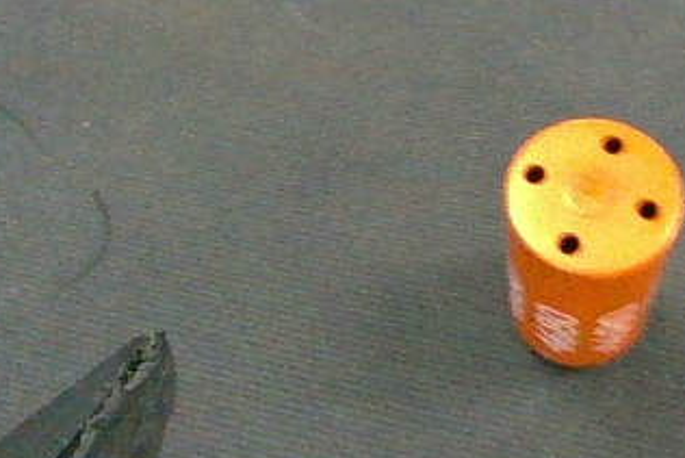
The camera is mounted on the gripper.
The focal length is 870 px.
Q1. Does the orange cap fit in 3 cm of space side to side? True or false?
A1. False.

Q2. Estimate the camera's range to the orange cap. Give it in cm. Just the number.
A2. 21.0

